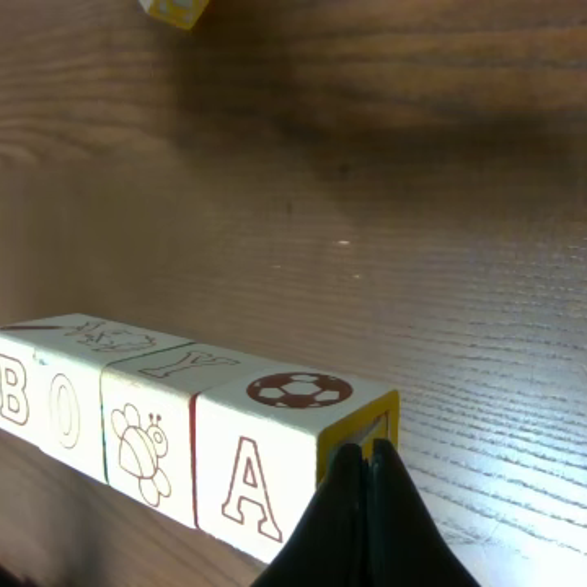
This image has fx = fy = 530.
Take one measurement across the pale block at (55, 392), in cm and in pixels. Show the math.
Physical size ≈ 4.0 cm
Edges: (29, 441), (97, 319)
Size in the image = √((97 − 29)² + (441 − 319)²) = 140 px
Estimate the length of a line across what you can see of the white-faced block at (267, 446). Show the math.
Physical size ≈ 4.2 cm
Edges: (197, 513), (343, 375)
Size in the image = √((343 − 197)² + (513 − 375)²) = 201 px
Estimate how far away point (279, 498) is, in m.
0.10
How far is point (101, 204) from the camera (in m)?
0.36
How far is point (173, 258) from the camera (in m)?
0.32
